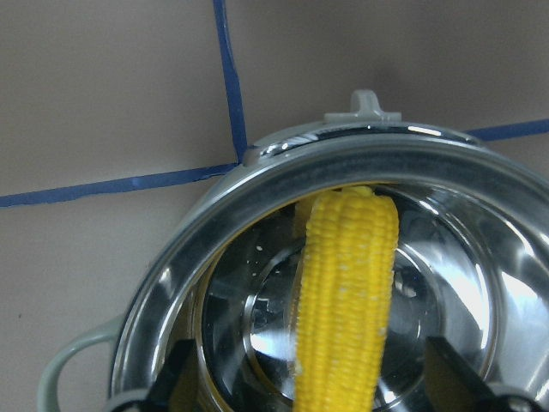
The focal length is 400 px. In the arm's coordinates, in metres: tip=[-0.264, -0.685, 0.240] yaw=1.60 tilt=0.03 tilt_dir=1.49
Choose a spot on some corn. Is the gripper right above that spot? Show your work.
Corn: pixel (352, 240)
Where the gripper would land: (299, 314)
Gap right in the picture ≈ 0.023 m
Gap up in the picture ≈ 0.039 m
Picture right, in the arm's axes = (cos(yaw), sin(yaw)) = (cos(1.60), sin(1.60)) = (-0.029, 1.000)
Picture up, in the arm's axes = (-sin(yaw), cos(yaw)) = (-1.000, -0.029)
Move = gap right · picture right + gap up · picture up = 0.023 · (-0.029, 1.000) + 0.039 · (-1.000, -0.029) = (-0.040, 0.022) m
Goal = tip + move = (-0.264, -0.685) + (-0.040, 0.022) = (-0.304, -0.663) m
Distance to move = √((-0.040)² + 0.022²) = 0.046 m
Lined up (within 0.02 m)? 0.046 ≥ 0.02, so no
